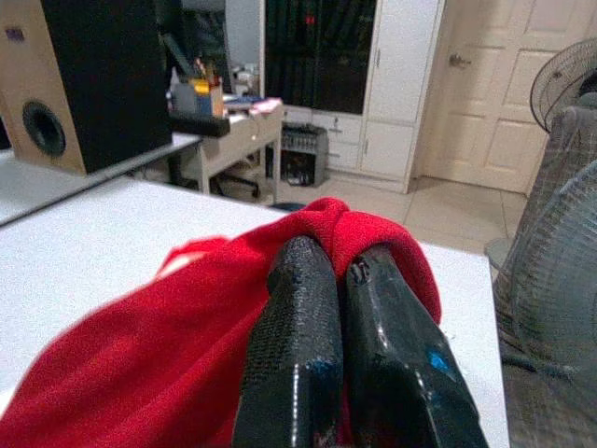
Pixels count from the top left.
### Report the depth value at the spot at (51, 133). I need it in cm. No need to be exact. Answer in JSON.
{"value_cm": 76}

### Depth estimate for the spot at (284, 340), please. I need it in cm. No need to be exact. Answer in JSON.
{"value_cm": 6}

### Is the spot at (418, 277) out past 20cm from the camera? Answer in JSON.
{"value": false}

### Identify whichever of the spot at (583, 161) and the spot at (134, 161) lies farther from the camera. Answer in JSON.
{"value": "spot at (134, 161)"}

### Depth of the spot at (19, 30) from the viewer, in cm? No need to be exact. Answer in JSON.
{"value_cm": 66}

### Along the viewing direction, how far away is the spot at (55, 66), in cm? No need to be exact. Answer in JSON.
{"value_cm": 66}

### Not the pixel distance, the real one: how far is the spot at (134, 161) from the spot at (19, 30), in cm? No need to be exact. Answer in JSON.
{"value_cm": 30}

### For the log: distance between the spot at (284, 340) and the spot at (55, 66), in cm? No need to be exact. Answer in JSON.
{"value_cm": 80}

